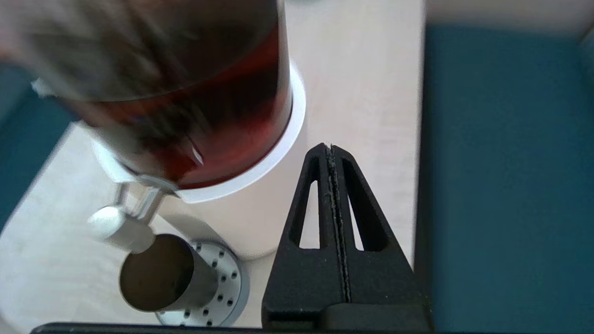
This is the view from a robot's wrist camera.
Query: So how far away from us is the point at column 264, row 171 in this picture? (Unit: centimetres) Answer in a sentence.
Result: The distance from the camera to the point at column 264, row 171 is 27.0 cm.
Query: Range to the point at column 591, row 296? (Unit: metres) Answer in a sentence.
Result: The camera is separated from the point at column 591, row 296 by 0.688 m.
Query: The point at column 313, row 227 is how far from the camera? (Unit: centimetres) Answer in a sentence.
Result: The point at column 313, row 227 appears at a camera distance of 48.4 cm.
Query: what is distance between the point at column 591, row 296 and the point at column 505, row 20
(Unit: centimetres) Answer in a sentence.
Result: The estimated distance from the point at column 505, row 20 to the point at column 591, row 296 is 95.0 cm.
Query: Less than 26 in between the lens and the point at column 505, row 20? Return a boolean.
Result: False
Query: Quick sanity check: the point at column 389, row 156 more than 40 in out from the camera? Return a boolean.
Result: False
